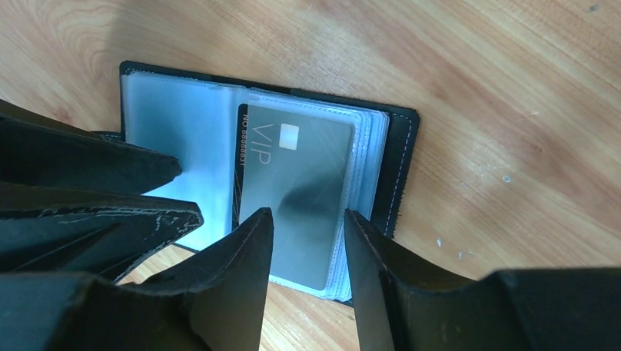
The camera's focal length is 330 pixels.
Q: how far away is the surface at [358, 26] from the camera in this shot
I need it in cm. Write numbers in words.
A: Fourteen centimetres
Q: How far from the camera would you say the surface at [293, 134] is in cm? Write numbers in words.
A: Fifteen centimetres
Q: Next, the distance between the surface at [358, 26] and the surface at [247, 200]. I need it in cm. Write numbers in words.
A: Ten centimetres
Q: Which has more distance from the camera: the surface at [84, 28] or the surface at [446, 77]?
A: The surface at [84, 28]
